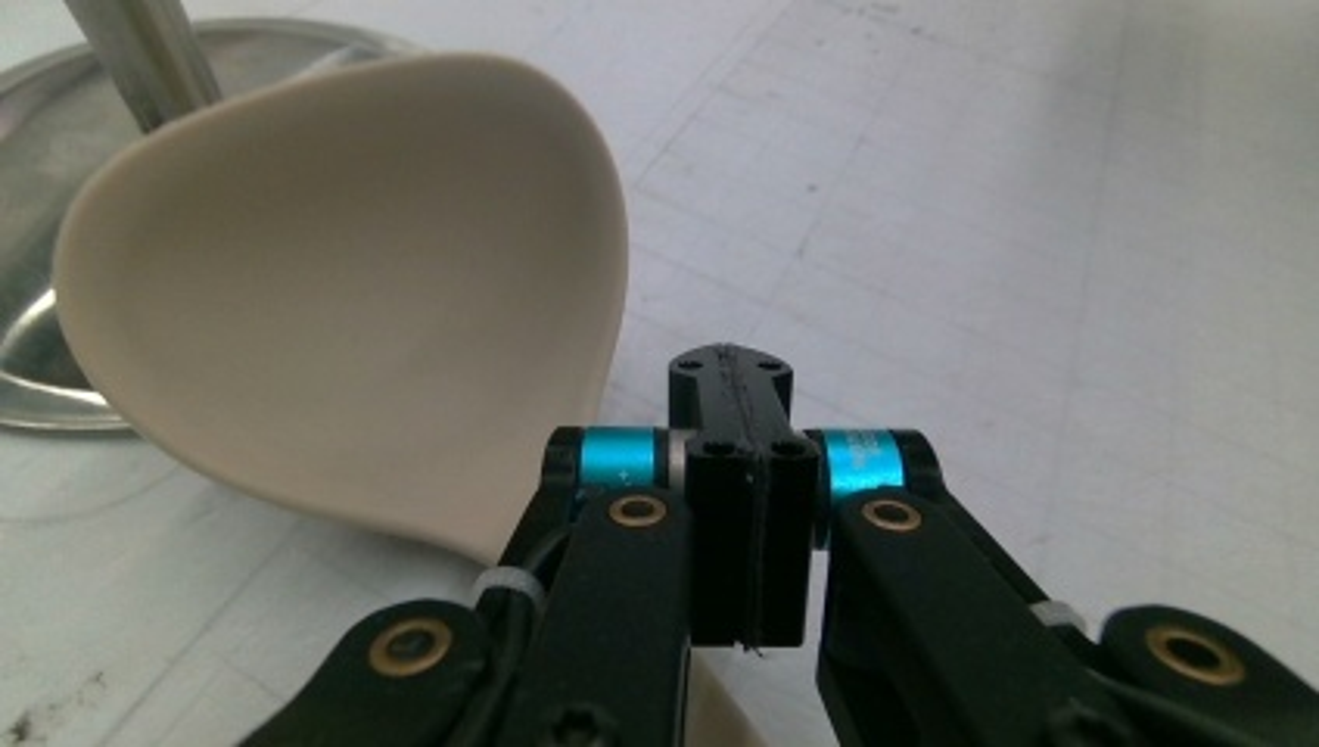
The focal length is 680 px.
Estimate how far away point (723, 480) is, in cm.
7.3
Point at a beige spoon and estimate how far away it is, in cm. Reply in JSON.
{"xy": [340, 256], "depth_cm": 11.2}
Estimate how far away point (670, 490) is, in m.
0.070
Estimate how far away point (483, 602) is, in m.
0.061
